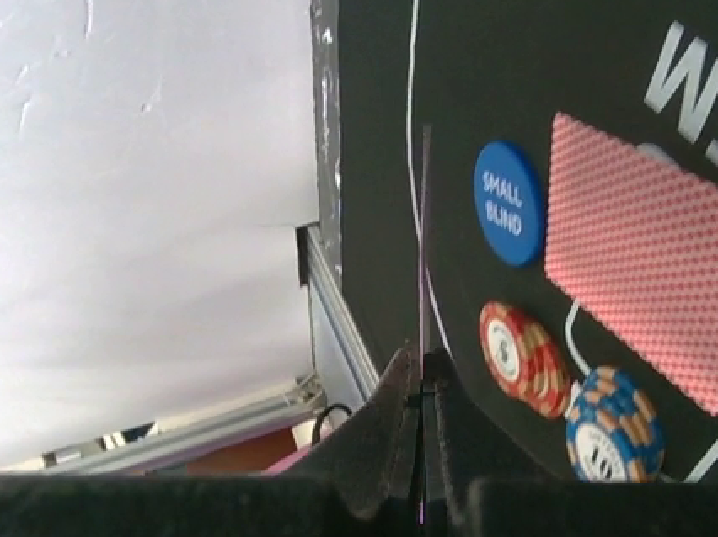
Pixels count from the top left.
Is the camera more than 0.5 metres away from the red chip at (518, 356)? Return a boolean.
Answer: false
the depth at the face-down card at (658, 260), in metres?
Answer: 0.181 metres
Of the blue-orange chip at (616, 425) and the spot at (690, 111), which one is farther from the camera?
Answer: the blue-orange chip at (616, 425)
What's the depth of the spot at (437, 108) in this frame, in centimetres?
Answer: 30.4 centimetres
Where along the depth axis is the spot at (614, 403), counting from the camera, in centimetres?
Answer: 20.6 centimetres
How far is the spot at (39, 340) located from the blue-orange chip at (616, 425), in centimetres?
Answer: 63.6 centimetres
